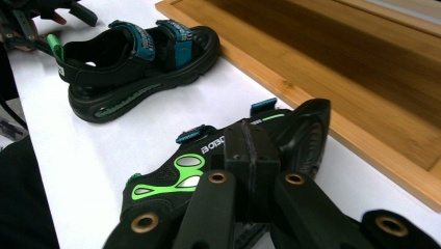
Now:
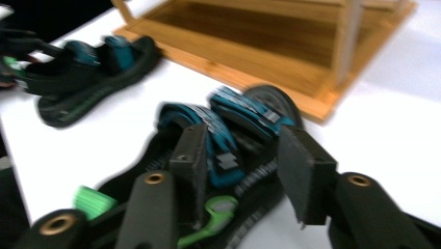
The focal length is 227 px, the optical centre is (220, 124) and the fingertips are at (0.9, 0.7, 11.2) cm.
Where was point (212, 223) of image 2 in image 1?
out of view
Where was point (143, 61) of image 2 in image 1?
[200, 59]
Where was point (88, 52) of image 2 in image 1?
[146, 43]
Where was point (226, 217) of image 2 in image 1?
out of view
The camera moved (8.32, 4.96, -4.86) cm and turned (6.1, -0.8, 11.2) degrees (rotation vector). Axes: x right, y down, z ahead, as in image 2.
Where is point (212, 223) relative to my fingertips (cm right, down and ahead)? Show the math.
In image 1: out of view, so can't triangulate
Depth ≈ 14.3 cm
Right of the camera = (x − centre x) × depth ÷ focal length = (212 − 220) × 14.3 ÷ 227 = -0.5 cm
Down from the camera = (y − centre y) × depth ÷ focal length = (223 − 124) × 14.3 ÷ 227 = 6.2 cm
From the fingertips = (right, down, depth) − fingertips = (-0.5, 6.2, 14.3) − (0.9, 0.7, 11.2) = (-1.4, 5.5, 3.1) cm
If I closed now, would that point be between the fingertips? no
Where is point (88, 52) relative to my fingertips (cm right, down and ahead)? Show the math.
In image 1: (146, 43)
Lens distortion: small
With the camera's turn undone = (146, 43) rotated by (-6.1, 0.8, -11.2) degrees = (140, 84)
Shift in x = 140 − 88 = 52 px
Pixels from centre = 140 − 220 = -80 px
Depth = (focal length × move right − pixels from centre × move ahead) ÷ shift = (227 × 8.32 − (-80) × (-4.86)) ÷ 52 = (1888.64 − 388.8) ÷ 52 = 1499.84 ÷ 52 = 28.8 cm
Right of the camera ≈ -16.8 cm
Down from the camera ≈ -9.3 cm
From the fingertips = (right, down, depth) − fingertips = (-16.8, -9.3, 28.8) − (0.9, 0.7, 11.2) = (-17.7, -10.0, 17.6) cm
If I closed now, would that point be between the fingertips? no
